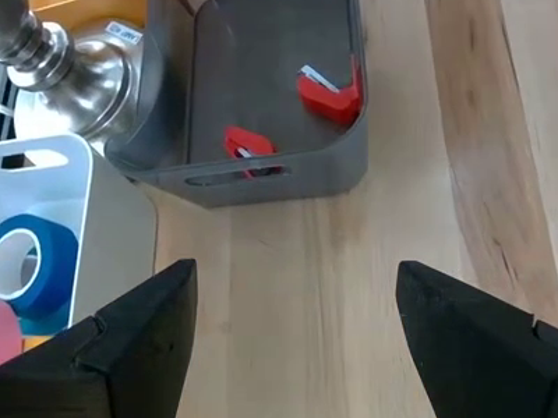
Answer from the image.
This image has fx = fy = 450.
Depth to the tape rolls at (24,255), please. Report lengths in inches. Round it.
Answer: Looks like 11 in.
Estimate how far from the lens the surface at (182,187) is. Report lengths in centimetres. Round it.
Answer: Its depth is about 25 cm.
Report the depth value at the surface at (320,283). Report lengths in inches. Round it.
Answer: 10 in from the camera.
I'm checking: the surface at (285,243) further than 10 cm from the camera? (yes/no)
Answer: Yes
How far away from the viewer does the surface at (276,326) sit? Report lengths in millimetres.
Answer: That's 264 mm.
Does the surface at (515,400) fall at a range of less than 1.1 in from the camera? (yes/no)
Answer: No
